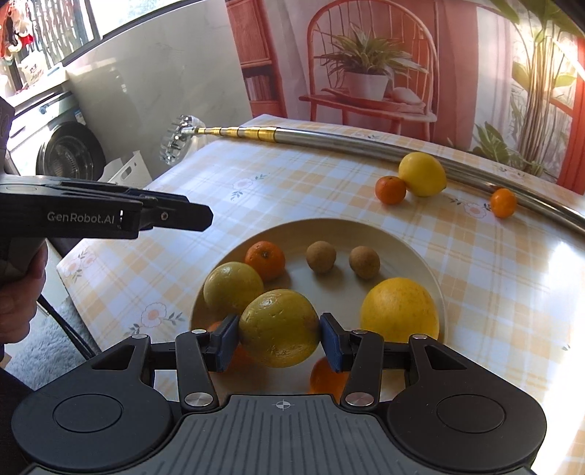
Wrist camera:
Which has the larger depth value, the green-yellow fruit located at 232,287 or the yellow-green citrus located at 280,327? It would be the green-yellow fruit.
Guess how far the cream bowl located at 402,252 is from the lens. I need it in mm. It's 224 mm away.
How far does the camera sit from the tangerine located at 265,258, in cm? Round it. Maybe 24 cm.
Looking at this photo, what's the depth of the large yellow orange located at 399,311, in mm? The large yellow orange located at 399,311 sits about 153 mm away.
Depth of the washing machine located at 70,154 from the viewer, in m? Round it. Its depth is about 1.08 m.
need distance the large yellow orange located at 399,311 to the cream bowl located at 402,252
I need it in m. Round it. Approximately 0.09 m.
